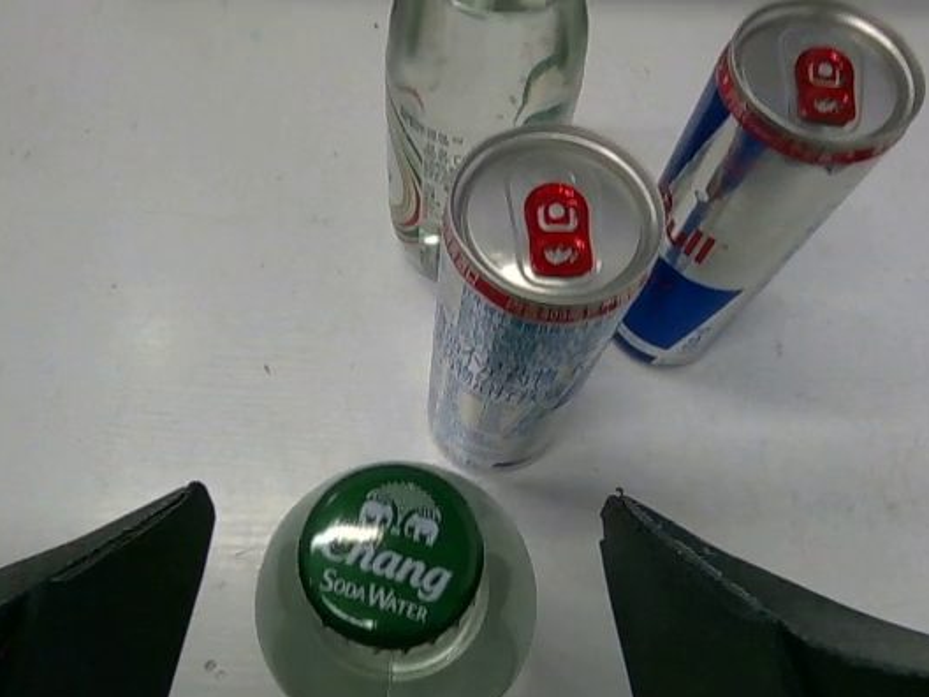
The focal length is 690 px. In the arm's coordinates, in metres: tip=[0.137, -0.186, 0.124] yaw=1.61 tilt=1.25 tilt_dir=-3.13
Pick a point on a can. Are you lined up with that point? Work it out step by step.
Can: at (813, 92)
Spot straight below the gripper: (391, 586)
Error right in the picture ≈ 0.102 m
Error up in the picture ≈ 0.110 m
Picture right, in the arm's axes = (cos(yaw), sin(yaw)) = (cos(1.61), sin(1.61)) = (-0.039, 0.999)
Picture up, in the arm's axes = (-sin(yaw), cos(yaw)) = (-0.999, -0.039)
Move = error right × picture right + error up × picture up = 0.102 × (-0.039, 0.999) + 0.110 × (-0.999, -0.039) = (-0.114, 0.098) m
Target = tip + move = (0.137, -0.186) + (-0.114, 0.098) = (0.023, -0.088) m
Length of the move = √((-0.114)² + 0.098²) = 0.150 m
Lined up (within 0.02 m)? 0.150 ≥ 0.02, so no
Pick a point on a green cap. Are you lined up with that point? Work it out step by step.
Green cap: at (391, 544)
Spot straight below the gripper: (391, 586)
Error right in the picture ≈ -0.004 m
Error up in the picture ≈ -0.018 m, ignoring height (the point only appears above the landing spot because of the viewpoint)
Picture right, in the arm's axes = (cos(yaw), sin(yaw)) = (cos(1.61), sin(1.61)) = (-0.039, 0.999)
Picture up, in the arm's axes = (-sin(yaw), cos(yaw)) = (-0.999, -0.039)
Move = error right × picture right + error up × picture up = -0.004 × (-0.039, 0.999) + (-0.018) × (-0.999, -0.039) = (0.018, -0.003) m
Target = tip + move = (0.137, -0.186) + (0.018, -0.003) = (0.155, -0.189) m
Length of the move = √(0.018² + (-0.003)²) = 0.018 m
Lined up (within 0.02 m)? 0.018 < 0.02, so yes
